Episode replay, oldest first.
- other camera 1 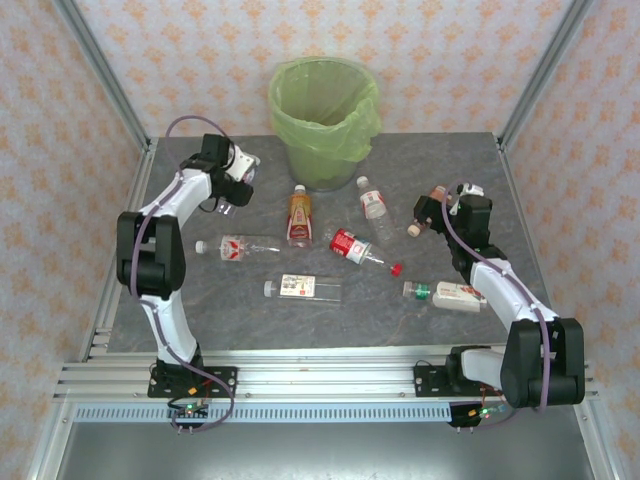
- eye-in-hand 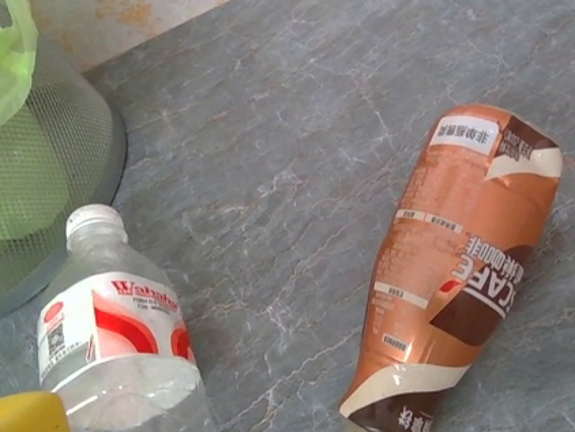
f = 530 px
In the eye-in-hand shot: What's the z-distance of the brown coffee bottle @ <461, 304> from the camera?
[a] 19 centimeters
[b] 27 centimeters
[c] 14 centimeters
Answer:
[a] 19 centimeters
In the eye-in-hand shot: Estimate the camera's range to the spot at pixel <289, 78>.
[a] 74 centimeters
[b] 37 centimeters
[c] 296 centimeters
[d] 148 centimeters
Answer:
[b] 37 centimeters
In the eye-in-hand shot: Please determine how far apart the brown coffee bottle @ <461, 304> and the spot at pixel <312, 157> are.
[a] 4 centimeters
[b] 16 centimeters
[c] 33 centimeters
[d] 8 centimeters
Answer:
[b] 16 centimeters
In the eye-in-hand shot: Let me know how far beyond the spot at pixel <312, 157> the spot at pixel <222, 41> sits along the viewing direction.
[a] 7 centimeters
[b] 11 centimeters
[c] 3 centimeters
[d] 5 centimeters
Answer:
[b] 11 centimeters
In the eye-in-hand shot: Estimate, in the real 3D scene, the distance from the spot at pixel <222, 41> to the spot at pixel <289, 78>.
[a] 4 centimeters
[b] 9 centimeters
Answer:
[b] 9 centimeters
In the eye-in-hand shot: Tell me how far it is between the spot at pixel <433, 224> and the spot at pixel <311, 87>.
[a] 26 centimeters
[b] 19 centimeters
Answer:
[b] 19 centimeters
